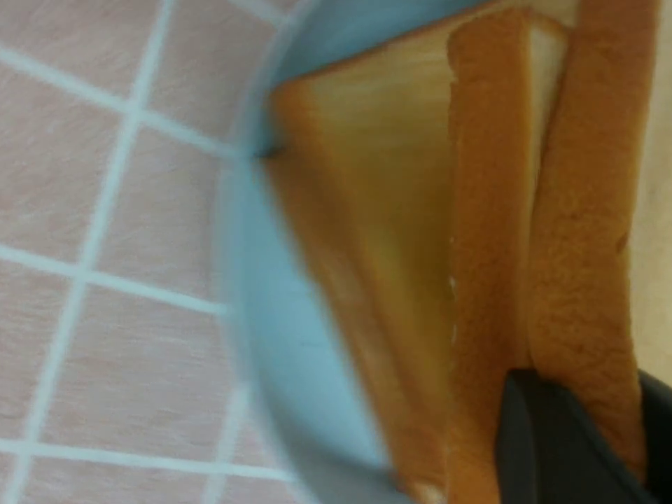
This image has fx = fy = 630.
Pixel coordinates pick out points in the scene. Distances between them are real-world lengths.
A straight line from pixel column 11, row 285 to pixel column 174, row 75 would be 7.0 centimetres long.
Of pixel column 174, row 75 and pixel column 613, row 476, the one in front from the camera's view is pixel column 613, row 476.
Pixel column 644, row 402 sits 10.1 centimetres from the camera.
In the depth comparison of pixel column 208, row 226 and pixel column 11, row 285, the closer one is pixel column 11, row 285.
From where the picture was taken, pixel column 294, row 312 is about 18.8 centimetres away.
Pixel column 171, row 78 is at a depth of 17.5 centimetres.
